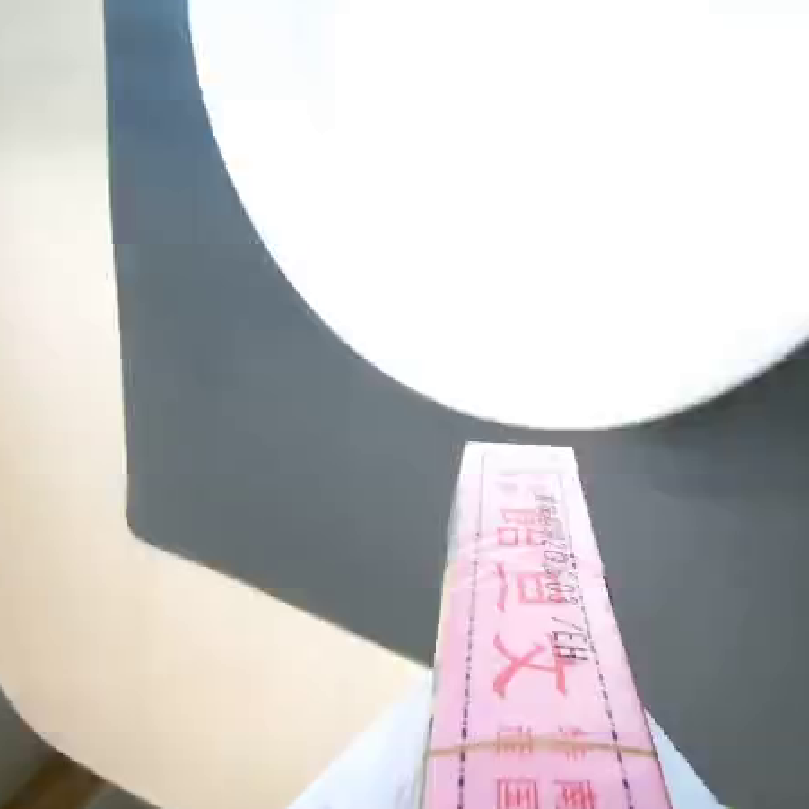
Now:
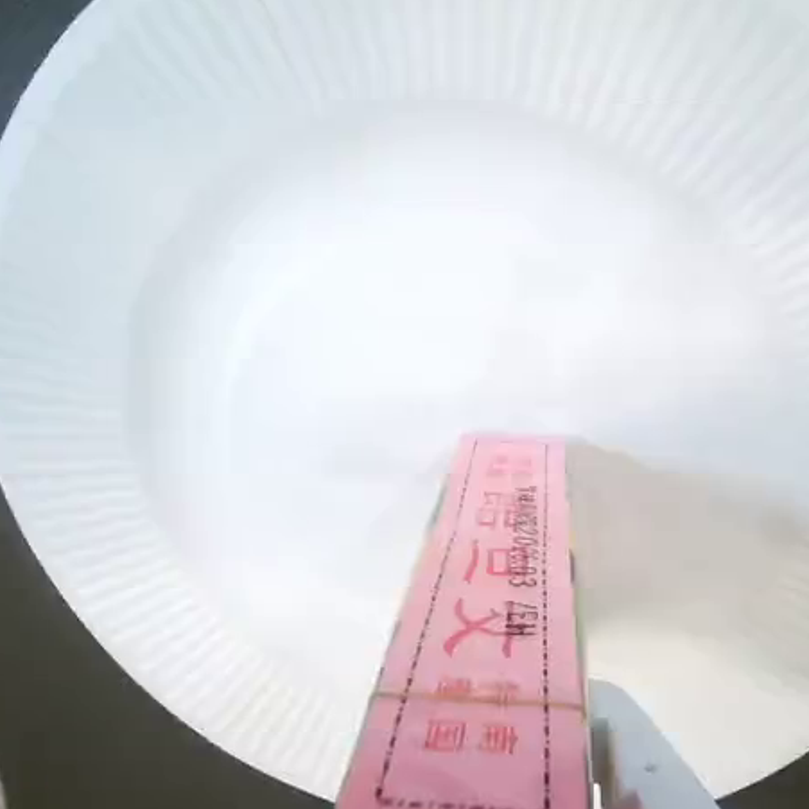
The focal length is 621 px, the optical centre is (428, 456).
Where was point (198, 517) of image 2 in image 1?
[294, 117]
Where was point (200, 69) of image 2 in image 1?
out of view
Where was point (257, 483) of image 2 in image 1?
[338, 76]
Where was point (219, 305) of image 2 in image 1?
out of view
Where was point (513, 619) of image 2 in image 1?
on the gripper
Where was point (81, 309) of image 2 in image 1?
out of view
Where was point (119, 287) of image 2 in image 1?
out of view
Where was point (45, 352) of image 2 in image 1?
out of view
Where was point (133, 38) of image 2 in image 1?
out of view
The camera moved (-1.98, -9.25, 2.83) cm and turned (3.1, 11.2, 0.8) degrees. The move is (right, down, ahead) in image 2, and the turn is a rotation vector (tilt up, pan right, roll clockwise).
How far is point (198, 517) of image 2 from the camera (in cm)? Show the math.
Same point in image 1: (294, 117)
Lens distortion: small
Corrected for the turn = (294, 117) rotated by (-3.1, -11.2, -0.8) degrees = (161, 142)
Disparity in y = 142 - 517 = -375 px
Pixels from centre = 142 - 456 = -314 px
Depth = (focal length × move down - pixels from centre × move ahead) / disparity = (621 × (-9.25) - (-314) × 2.83) / (-375) = (-5744.25 - (-888.62)) / (-375) = -4855.63 / (-375) = 12.9 cm
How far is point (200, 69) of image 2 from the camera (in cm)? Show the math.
Same point in image 1: out of view, so can't triangulate
Depth by eye ≈ 9.6 cm
